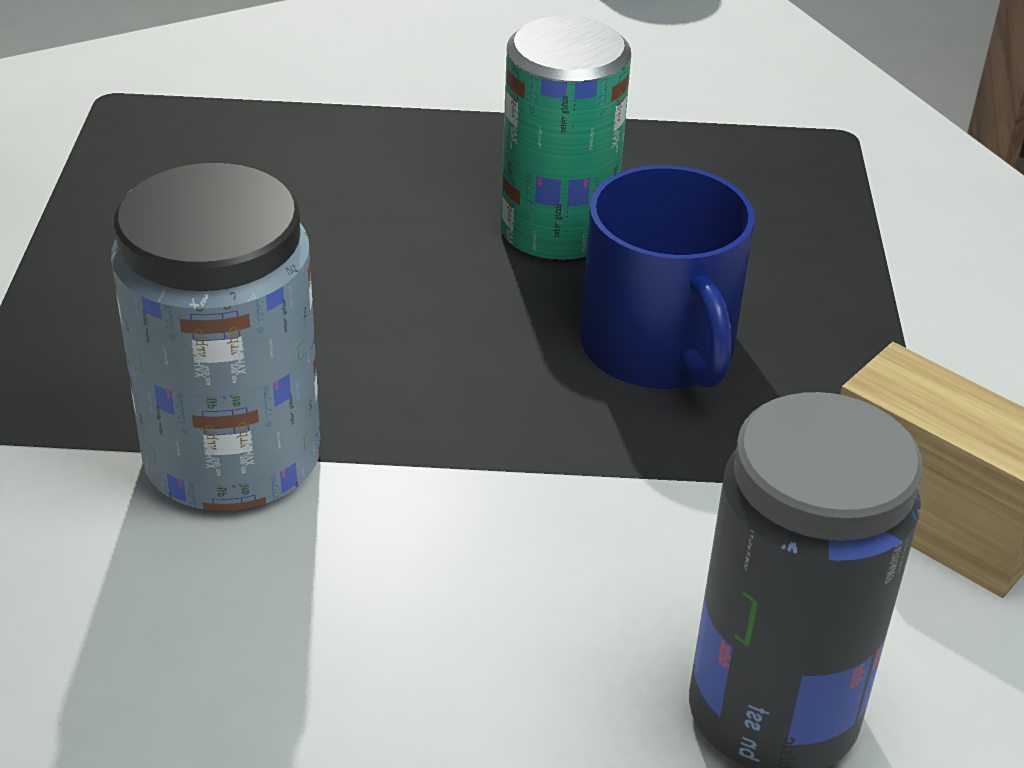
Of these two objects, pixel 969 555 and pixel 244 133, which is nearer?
pixel 969 555

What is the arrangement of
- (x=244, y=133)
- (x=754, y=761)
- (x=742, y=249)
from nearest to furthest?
1. (x=754, y=761)
2. (x=742, y=249)
3. (x=244, y=133)

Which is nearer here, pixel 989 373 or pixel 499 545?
pixel 499 545

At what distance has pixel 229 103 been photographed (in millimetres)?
1036

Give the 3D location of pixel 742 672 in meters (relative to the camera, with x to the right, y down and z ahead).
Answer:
(0.088, 0.110, 0.622)

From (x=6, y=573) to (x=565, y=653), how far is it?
0.251 metres

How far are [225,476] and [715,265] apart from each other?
25.4cm

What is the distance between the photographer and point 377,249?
92.1 cm

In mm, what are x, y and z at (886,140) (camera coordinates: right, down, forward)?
(236, -153, 1029)

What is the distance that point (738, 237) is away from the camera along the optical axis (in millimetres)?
836

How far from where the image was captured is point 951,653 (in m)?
0.709

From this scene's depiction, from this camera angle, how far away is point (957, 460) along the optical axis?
0.713m

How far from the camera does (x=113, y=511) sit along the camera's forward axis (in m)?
0.758

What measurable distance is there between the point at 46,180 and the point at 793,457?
555 millimetres

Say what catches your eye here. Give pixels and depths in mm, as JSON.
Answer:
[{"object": "can", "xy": [560, 131], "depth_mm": 858}, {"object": "mug", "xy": [665, 294], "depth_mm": 798}]

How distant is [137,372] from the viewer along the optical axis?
2.355 ft

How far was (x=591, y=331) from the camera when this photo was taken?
2.762 ft

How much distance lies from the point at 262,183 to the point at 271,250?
0.047 meters
